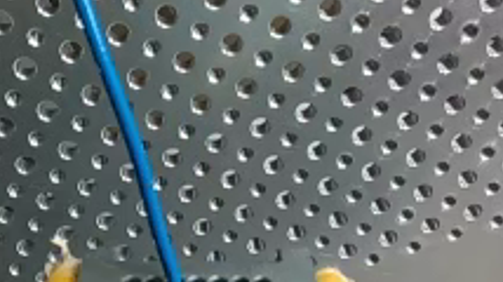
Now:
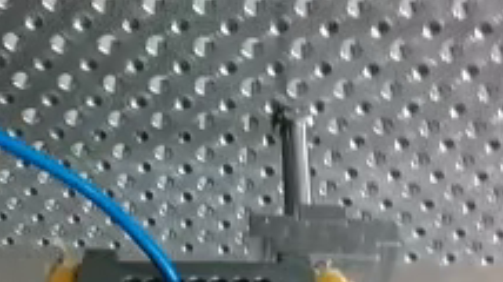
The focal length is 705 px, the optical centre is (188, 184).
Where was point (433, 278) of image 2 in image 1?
out of view
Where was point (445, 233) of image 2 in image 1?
out of view
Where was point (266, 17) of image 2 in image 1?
out of view
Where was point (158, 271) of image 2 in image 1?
on the gripper
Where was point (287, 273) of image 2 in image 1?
on the gripper
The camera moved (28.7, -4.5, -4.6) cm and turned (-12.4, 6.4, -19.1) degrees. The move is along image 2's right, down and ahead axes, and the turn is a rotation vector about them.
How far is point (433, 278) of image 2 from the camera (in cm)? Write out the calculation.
Same point in image 1: out of view, so can't triangulate
Depth by eye: about 38.9 cm
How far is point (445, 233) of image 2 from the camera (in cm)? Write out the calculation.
Same point in image 1: out of view, so can't triangulate
Depth by eye: about 36.3 cm
